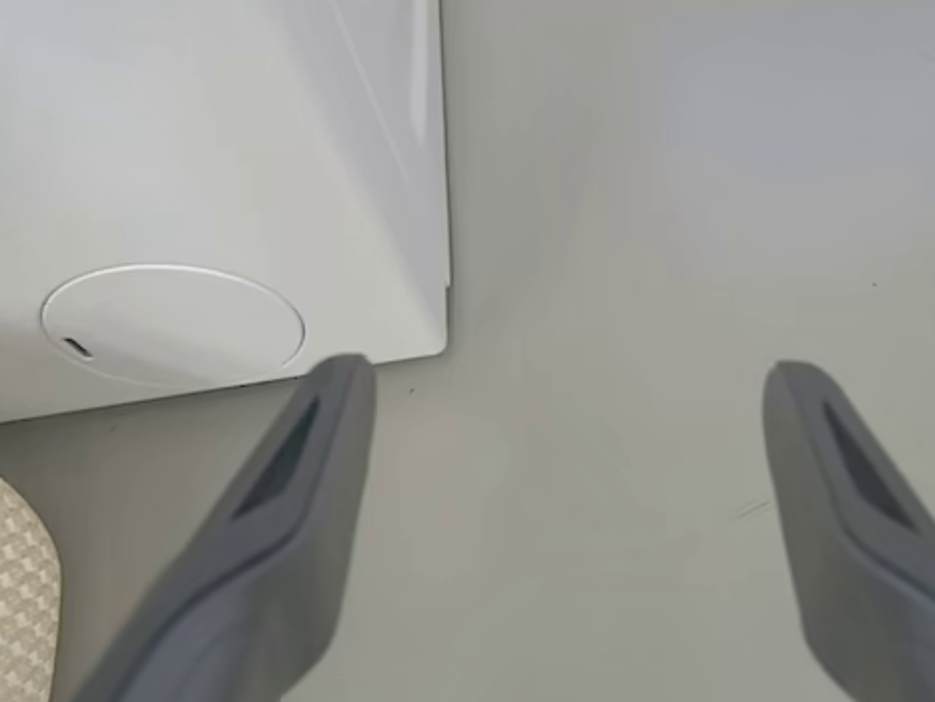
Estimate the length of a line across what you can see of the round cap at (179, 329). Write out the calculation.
Physical span ≈ 10.4 cm
Edges: (43, 329), (303, 329)
Span in the image = 303 - 43 = 260 px
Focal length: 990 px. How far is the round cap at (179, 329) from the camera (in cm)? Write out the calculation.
Distance = focal length * physical span / span in the image = 990 * 10.4 / 260 = 39.6 cm
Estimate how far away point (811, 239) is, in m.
0.46
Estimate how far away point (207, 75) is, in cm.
28.2
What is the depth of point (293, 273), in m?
0.37
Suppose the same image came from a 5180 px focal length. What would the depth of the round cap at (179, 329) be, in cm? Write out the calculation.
Distance = focal length * physical span / span in the image = 5180 * 10.4 / 260 = 207.2 cm
